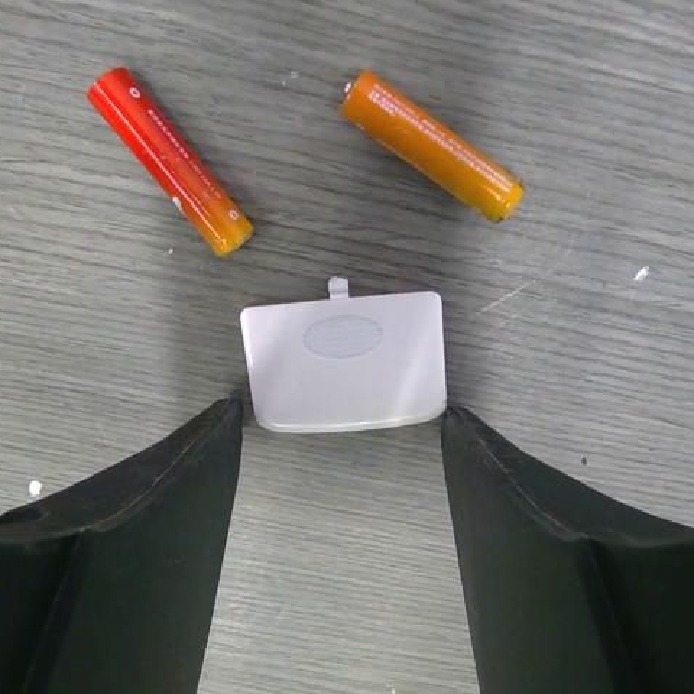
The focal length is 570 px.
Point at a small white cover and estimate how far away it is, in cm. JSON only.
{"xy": [346, 362], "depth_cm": 13.9}
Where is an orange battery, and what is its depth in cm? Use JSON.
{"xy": [375, 107], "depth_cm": 11.3}
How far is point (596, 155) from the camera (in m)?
0.125
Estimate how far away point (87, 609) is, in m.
0.063
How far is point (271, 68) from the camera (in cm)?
11.9
